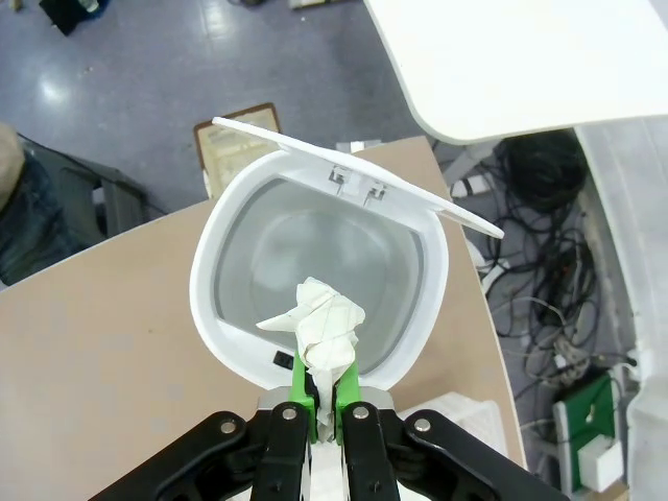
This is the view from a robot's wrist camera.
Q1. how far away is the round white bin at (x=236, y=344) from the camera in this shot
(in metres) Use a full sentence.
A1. In camera coordinates, the round white bin at (x=236, y=344) has a depth of 0.196m.

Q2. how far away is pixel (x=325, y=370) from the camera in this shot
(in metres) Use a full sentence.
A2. In camera coordinates, pixel (x=325, y=370) has a depth of 0.120m.

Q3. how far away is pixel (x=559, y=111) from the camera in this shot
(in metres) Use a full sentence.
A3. In camera coordinates, pixel (x=559, y=111) has a depth of 0.363m.

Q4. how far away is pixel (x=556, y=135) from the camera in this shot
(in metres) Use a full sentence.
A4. In camera coordinates, pixel (x=556, y=135) has a depth of 1.172m.

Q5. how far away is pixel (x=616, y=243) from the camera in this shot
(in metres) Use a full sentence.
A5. In camera coordinates, pixel (x=616, y=243) has a depth of 1.157m.

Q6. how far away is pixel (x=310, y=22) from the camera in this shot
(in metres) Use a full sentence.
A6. In camera coordinates, pixel (x=310, y=22) has a depth of 1.311m.

